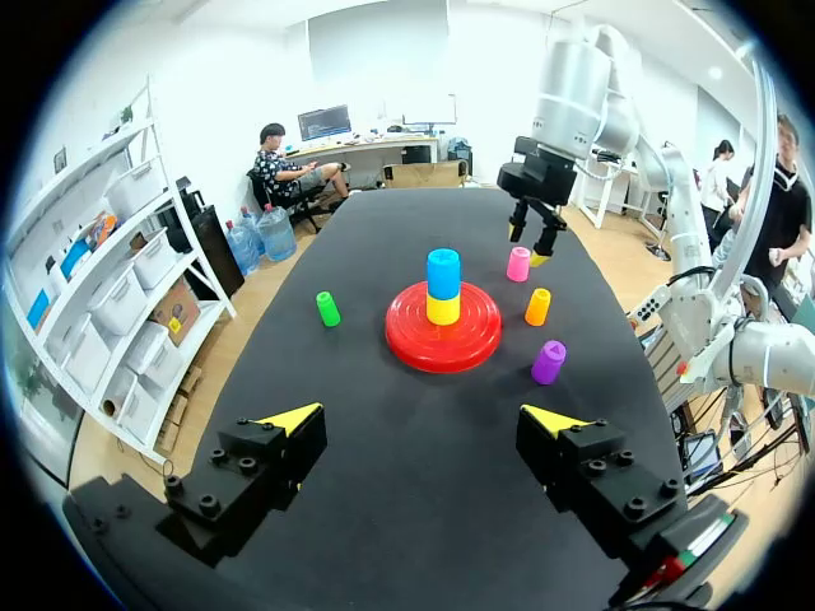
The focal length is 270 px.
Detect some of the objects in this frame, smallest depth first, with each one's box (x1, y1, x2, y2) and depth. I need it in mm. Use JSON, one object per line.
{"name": "red round plate", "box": [386, 281, 502, 373], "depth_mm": 353}
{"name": "yellow cup", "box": [427, 294, 460, 326], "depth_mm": 359}
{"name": "orange cup", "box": [525, 288, 551, 326], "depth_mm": 370}
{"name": "green cup", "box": [316, 291, 341, 327], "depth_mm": 394}
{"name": "pink cup", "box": [507, 247, 531, 283], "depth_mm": 450}
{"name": "large plastic water bottle", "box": [227, 220, 260, 276], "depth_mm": 1600}
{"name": "large plastic water bottle", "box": [257, 204, 297, 261], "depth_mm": 1659}
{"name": "large plastic water bottle", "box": [238, 206, 265, 256], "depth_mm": 1682}
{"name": "computer monitor", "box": [298, 106, 351, 141], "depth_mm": 1730}

